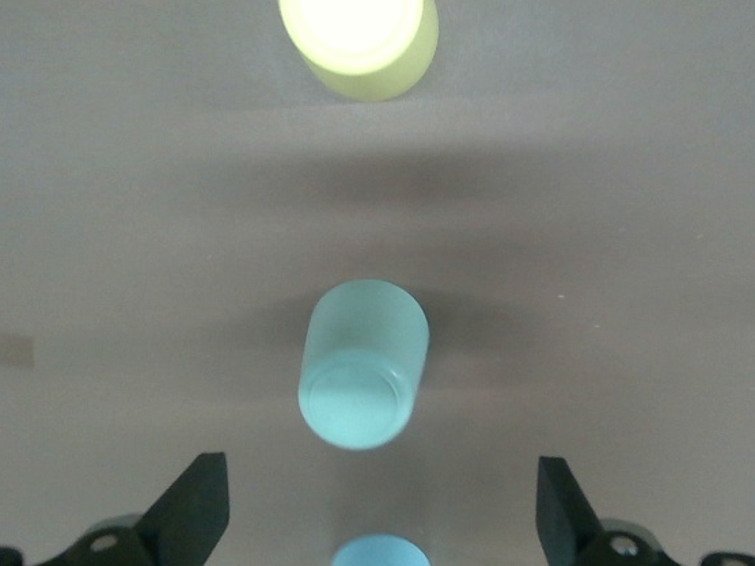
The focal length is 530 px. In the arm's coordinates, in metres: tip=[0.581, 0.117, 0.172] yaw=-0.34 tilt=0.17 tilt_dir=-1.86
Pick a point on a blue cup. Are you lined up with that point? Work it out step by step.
Blue cup: pixel (367, 342)
Going straight down, the gripper lands at: (398, 323)
Gap right in the image ≈ -0.015 m
Gap up in the image ≈ 0.000 m
Image right, in the arm's axes = (cos(yaw), sin(yaw)) = (cos(-0.34), sin(-0.34)) = (0.943, -0.333)
Image up, in the arm's axes = (-sin(yaw), cos(yaw)) = (0.333, 0.943)
Move = gap right × image right + gap up × image up = -0.015 × (0.943, -0.333) + 0.000 × (0.333, 0.943) = (-0.014, 0.005) m
New position = tip + move = (0.581, 0.117) + (-0.014, 0.005) = (0.567, 0.122) m
Length of the move = √((-0.014)² + 0.005²) = 0.015 m
Lined up (within 0.02 m)? 0.015 < 0.02, so yes
